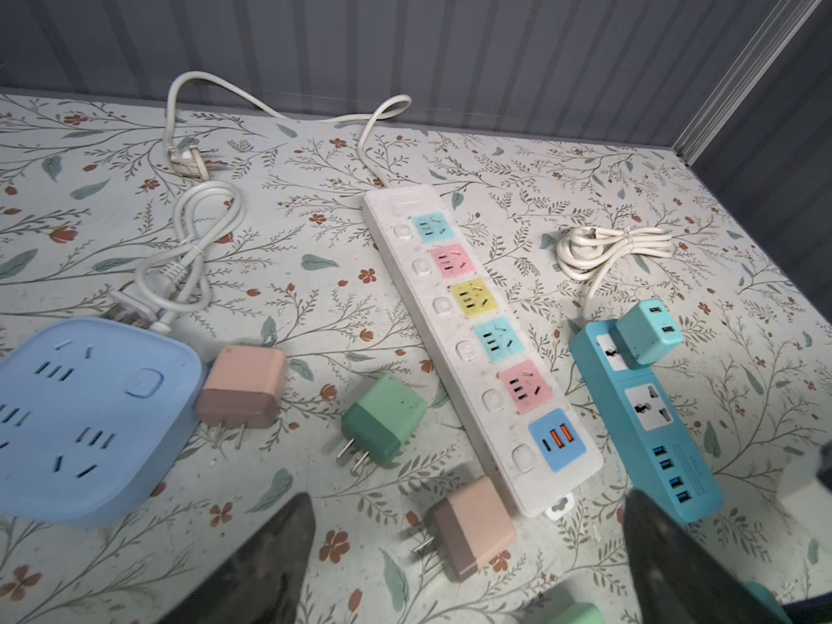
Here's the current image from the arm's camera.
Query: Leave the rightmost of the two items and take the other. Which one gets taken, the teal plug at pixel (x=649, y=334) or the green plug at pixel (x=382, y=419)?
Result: the green plug
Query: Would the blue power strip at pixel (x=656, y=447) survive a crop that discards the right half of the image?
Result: no
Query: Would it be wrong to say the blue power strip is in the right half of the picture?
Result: no
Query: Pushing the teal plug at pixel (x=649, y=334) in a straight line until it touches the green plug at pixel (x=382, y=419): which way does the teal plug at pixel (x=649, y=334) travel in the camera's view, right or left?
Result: left
